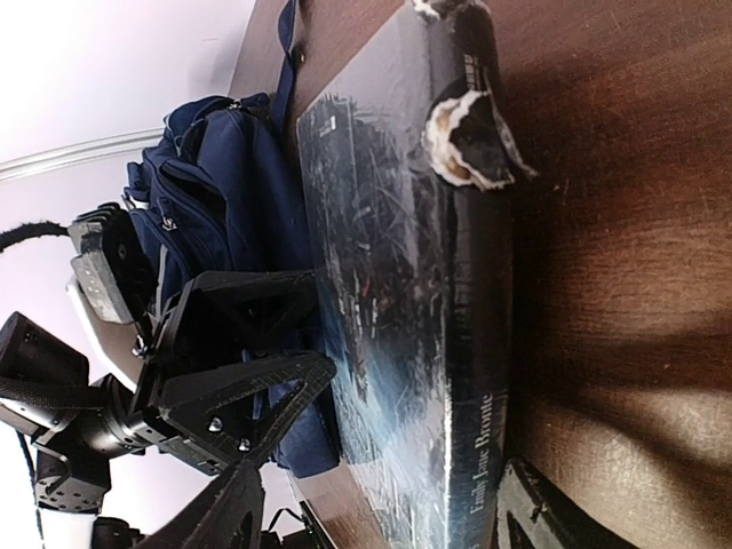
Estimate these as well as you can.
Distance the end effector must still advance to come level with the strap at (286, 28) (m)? 0.214
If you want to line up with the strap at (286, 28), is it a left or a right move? left
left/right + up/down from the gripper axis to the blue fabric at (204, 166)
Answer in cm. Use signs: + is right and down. [-12.8, -5.3]
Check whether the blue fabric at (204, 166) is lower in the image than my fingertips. no
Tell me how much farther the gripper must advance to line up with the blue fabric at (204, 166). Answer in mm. 212
